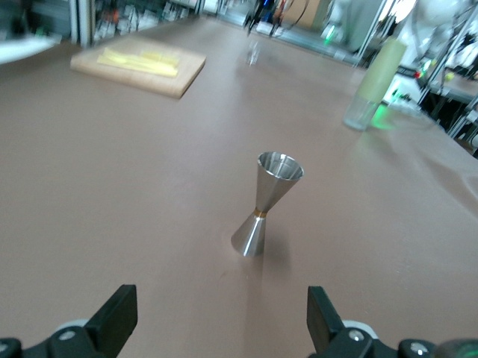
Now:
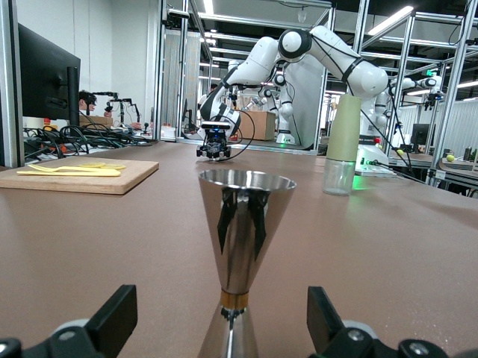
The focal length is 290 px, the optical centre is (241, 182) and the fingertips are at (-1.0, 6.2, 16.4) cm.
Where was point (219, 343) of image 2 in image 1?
[247, 231]
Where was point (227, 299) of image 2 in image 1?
[257, 213]
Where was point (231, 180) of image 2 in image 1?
[271, 166]
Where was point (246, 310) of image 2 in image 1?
[264, 219]
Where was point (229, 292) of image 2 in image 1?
[258, 210]
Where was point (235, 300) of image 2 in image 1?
[260, 214]
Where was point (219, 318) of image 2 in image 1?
[251, 219]
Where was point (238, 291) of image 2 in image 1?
[263, 210]
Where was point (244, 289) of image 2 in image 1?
[266, 210]
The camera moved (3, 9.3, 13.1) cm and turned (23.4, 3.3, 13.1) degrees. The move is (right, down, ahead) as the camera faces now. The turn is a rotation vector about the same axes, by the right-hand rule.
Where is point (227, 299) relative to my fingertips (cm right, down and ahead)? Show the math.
Match in image 1: (257, 213)
Lens distortion: small
Without the rotation = (257, 213) rotated by (-23.4, -3.3, -13.1) degrees = (264, 341)
Disparity in y = 341 - 299 = 42 px
Pixels from centre = 341 - 182 = 159 px
Depth = (focal length * move down - pixels from centre * move ahead) / disparity = (290 * 9.3 - 159 * 13.1) / 42 = (2697 - 2082.9) / 42 = 614.1 / 42 = 14.6 cm
Right of the camera = (x - centre x) * depth / focal length = (227 - 241) * 14.6 / 290 = -0.7 cm
Down from the camera = (y - centre y) * depth / focal length = (299 - 182) * 14.6 / 290 = 5.9 cm
Offset = (right, down, depth) - fingertips = (-0.7, 5.9, 14.6) - (-1.0, 6.2, 16.4) = (0.3, -0.3, -1.8) cm
Would the fingertips close on that exact spot? yes
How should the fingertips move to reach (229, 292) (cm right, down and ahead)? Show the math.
Match in image 1: (258, 210)
Lens distortion: small
Without the rotation = (258, 210) rotated by (-23.4, -3.3, -13.1) degrees = (264, 337)
Disparity in y = 337 - 292 = 45 px
Pixels from centre = 337 - 182 = 155 px
Depth = (focal length * move down - pixels from centre * move ahead) / disparity = (290 * 9.3 - 155 * 13.1) / 45 = (2697 - 2030.5) / 45 = 666.5 / 45 = 14.8 cm
Right of the camera = (x - centre x) * depth / focal length = (229 - 241) * 14.8 / 290 = -0.6 cm
Down from the camera = (y - centre y) * depth / focal length = (292 - 182) * 14.8 / 290 = 5.6 cm
Offset = (right, down, depth) - fingertips = (-0.6, 5.6, 14.8) - (-1.0, 6.2, 16.4) = (0.4, -0.6, -1.6) cm
Would the fingertips close on that exact spot? yes
